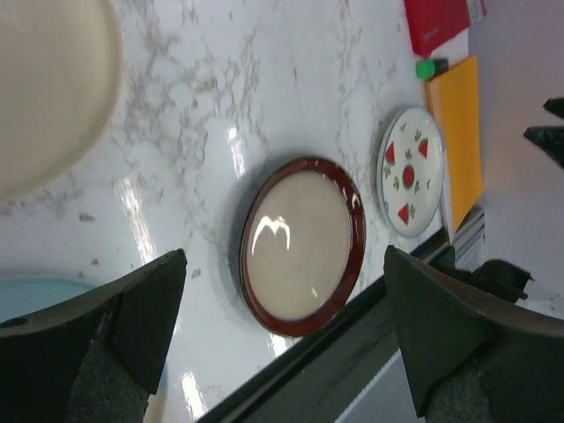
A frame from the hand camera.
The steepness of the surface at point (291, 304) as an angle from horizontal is 21°.
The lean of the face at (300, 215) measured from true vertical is 89°.
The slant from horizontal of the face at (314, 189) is 19°.
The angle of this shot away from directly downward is 43°.
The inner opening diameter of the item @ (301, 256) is 7.4 inches.
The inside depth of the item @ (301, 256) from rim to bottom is 0.8 inches.
